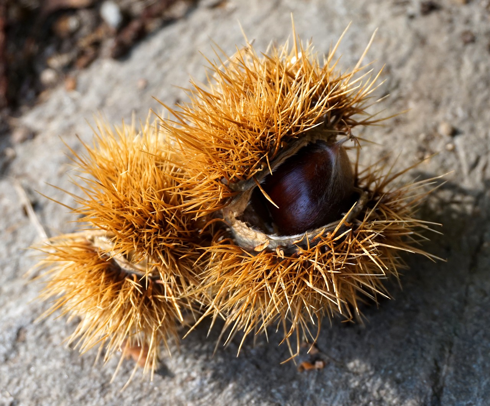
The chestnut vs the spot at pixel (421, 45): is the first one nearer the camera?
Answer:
Yes
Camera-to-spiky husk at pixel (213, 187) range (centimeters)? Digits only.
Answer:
17.2
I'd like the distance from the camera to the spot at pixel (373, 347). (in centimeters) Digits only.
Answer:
19.6
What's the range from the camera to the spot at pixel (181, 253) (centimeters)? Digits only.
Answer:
18.1
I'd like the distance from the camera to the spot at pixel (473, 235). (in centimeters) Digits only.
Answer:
20.5
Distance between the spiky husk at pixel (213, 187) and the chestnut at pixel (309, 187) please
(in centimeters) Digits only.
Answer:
2.4
